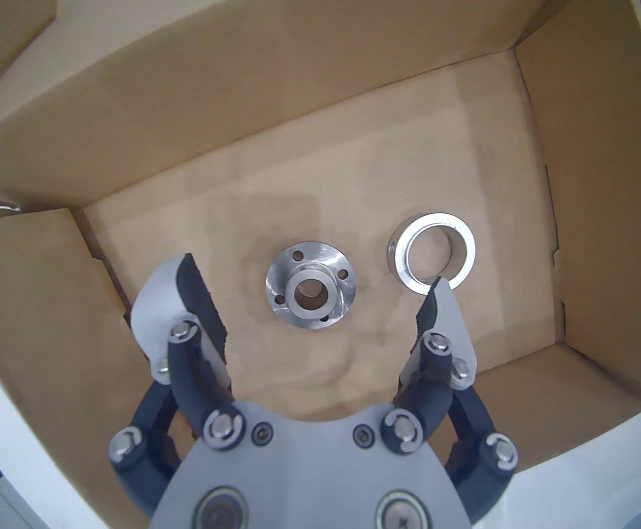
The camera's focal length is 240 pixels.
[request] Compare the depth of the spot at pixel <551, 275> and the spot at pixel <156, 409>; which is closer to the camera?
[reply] spot at pixel <156, 409>
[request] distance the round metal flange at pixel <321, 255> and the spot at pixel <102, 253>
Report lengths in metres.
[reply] 0.142
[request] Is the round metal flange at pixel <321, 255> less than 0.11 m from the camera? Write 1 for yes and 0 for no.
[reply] 0
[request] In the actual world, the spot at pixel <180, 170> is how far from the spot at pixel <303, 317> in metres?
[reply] 0.115
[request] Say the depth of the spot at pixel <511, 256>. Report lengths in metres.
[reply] 0.152
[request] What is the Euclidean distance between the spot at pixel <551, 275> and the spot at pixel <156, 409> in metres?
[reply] 0.232
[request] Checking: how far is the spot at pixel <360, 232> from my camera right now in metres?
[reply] 0.149
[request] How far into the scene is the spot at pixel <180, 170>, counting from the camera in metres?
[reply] 0.141
